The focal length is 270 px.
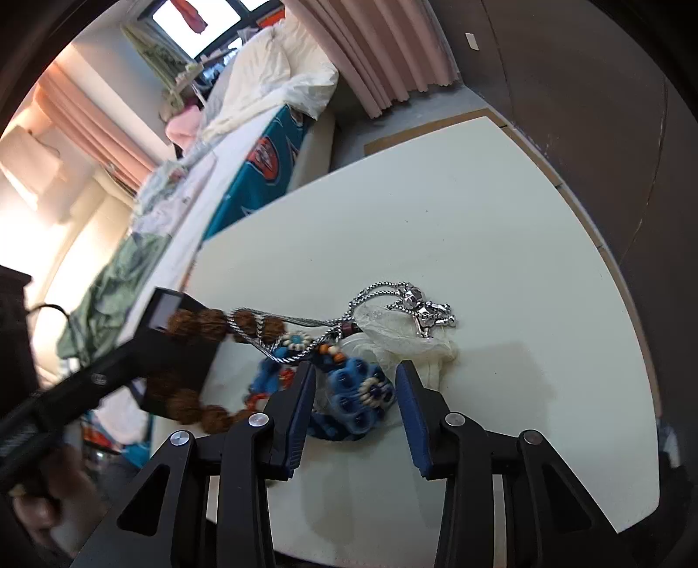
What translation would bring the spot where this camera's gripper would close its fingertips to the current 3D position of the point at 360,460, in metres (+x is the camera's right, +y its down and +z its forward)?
(0.003, 0.053, 0.003)

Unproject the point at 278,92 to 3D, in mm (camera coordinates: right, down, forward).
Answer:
(-313, -876, 852)

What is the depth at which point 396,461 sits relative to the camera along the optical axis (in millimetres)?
123

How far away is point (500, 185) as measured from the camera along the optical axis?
0.171m

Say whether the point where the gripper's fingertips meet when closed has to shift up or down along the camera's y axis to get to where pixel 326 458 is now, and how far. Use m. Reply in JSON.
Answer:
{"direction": "down", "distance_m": 0.058}

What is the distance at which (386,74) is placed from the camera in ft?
3.530

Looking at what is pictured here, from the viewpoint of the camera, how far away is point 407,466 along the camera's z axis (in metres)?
0.119

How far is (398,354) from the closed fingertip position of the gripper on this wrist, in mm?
26

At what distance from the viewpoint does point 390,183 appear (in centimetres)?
23.5

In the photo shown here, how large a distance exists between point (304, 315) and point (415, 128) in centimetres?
128.5

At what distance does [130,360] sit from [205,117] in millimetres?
1862

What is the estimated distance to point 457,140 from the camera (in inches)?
8.71

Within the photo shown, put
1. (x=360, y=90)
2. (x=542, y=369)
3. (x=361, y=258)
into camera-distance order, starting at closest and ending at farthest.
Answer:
1. (x=542, y=369)
2. (x=361, y=258)
3. (x=360, y=90)

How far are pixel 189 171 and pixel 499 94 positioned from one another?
1.483 meters

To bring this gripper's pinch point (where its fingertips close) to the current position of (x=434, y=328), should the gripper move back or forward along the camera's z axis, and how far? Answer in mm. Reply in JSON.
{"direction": "forward", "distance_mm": 22}

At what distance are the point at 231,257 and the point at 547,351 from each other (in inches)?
13.28

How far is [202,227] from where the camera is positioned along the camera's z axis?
43.6 centimetres

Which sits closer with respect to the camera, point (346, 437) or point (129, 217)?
point (346, 437)

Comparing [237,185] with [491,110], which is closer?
[237,185]

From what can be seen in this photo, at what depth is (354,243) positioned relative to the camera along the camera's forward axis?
0.718ft

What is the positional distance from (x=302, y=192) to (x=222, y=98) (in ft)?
5.335

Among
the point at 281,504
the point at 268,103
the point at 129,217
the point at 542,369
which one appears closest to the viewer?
the point at 542,369

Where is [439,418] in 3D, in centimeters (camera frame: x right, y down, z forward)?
(2.8, 3.8, 7.9)

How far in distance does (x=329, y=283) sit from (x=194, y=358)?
0.484ft

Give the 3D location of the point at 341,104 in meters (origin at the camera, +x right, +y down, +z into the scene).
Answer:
(-0.064, -1.133, 1.255)

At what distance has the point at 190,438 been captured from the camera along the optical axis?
2.49 inches
